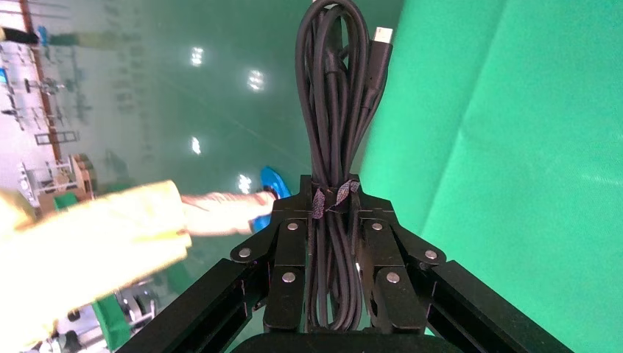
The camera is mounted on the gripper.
Please give distance of pixel (485, 17) from pixel (594, 48). Measure in cm. Answer in a sentence.
The vector from pixel (485, 17) to pixel (594, 48) has a length of 9.5 cm.
Which is nearest the camera out of pixel (199, 57) and pixel (533, 177)? Answer in a sentence.
Comparing pixel (199, 57) and pixel (533, 177), the smaller distance from the camera belongs to pixel (533, 177).
What's the z-distance of pixel (571, 55) from the camera in cm? Answer in a sentence.
From the lens, pixel (571, 55) is about 28.2 cm away.
closest to cam between pixel (485, 17) and pixel (594, 48)? Answer in a sentence.
Of the two, pixel (485, 17) and pixel (594, 48), the one nearest the camera is pixel (594, 48).
